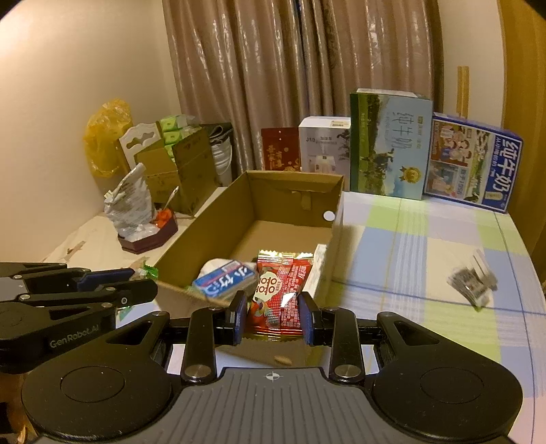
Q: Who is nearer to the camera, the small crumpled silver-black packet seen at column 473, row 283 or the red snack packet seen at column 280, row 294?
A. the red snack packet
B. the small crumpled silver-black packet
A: A. the red snack packet
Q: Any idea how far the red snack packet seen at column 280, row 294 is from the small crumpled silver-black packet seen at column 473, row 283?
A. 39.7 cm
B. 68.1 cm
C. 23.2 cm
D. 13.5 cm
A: A. 39.7 cm
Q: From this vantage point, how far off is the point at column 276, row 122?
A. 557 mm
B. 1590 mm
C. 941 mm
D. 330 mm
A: B. 1590 mm
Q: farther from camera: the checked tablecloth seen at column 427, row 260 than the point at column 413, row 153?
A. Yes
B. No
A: B. No
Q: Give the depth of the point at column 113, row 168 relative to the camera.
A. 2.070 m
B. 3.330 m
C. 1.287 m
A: C. 1.287 m
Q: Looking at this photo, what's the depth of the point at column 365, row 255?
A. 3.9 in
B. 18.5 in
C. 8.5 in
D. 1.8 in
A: B. 18.5 in
